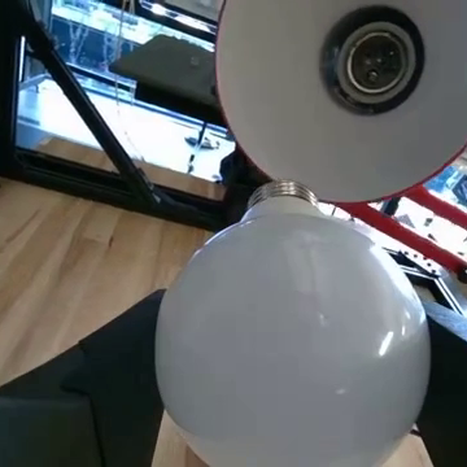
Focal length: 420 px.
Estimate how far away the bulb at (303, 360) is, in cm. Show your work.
True span ≈ 4.9 cm
Endpoints: (185, 269), (401, 437)
Apparent span = √((401 − 185)² + (437 − 269)²) = 274 px
Distance from the camera = focal length × true span / apparent span = 420 × 4.9 / 274 = 7.5 cm
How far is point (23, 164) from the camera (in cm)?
63.6
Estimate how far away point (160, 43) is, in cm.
125.0
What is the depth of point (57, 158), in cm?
68.3
